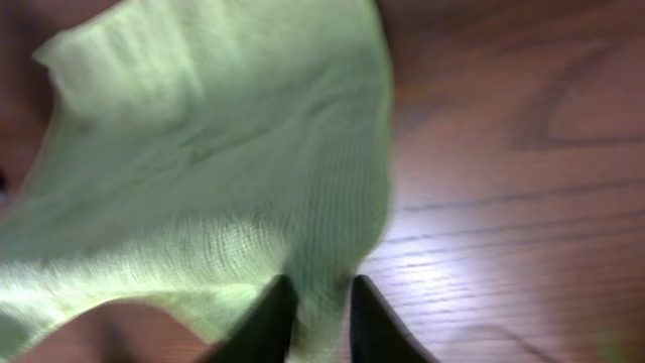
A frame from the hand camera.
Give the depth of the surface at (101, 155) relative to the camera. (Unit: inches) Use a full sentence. The photo places the surface at (101, 155) at a depth of 11.2 inches.
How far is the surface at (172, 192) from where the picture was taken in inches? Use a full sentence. In this image, the depth of the surface at (172, 192) is roughly 8.8 inches.
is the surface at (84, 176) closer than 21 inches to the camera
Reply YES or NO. YES.
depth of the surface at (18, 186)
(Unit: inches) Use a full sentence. Looking through the camera, the surface at (18, 186) is about 14.6 inches away.
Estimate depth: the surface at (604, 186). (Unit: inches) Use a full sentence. The distance between the lens and the surface at (604, 186) is 6.6 inches.
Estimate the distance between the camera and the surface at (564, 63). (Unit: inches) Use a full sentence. The surface at (564, 63) is at a depth of 6.3 inches.
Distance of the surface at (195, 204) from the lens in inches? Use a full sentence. In camera coordinates, the surface at (195, 204) has a depth of 8.0 inches.
